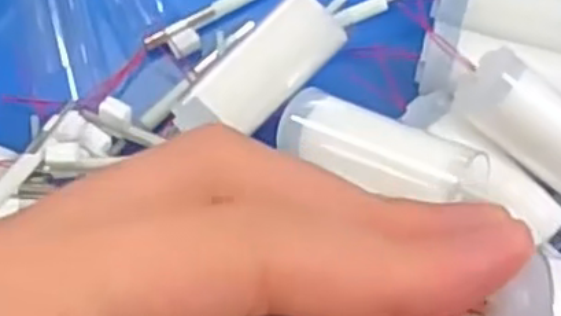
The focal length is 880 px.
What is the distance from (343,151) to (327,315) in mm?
105

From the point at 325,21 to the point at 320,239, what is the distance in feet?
0.396

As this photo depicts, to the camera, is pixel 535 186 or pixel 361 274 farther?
pixel 535 186

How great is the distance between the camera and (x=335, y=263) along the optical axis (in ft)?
0.395

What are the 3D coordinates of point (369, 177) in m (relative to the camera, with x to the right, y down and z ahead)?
(0.022, 0.005, 0.219)

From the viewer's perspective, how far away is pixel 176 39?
0.259m

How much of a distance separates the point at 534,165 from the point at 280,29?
73 millimetres

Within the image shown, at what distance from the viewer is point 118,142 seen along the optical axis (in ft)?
0.809

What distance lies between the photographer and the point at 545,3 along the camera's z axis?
0.249 meters

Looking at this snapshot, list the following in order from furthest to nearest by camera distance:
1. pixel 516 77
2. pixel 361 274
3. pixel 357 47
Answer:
pixel 357 47
pixel 516 77
pixel 361 274

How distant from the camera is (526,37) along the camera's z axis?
0.816 feet

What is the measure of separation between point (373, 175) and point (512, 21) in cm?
6.7

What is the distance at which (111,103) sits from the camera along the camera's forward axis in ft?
0.788

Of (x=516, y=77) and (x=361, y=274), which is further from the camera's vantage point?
(x=516, y=77)

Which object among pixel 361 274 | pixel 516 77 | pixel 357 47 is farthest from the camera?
pixel 357 47

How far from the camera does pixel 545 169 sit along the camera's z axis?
0.226 metres

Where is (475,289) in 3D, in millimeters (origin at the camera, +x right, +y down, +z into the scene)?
(27, 18, 126)

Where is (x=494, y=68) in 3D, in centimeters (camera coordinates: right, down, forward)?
(5.3, -2.2, 22.2)

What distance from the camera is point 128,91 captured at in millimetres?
253

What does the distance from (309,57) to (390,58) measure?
0.027 meters

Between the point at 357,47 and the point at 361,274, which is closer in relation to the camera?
the point at 361,274

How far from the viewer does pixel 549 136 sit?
0.727 ft
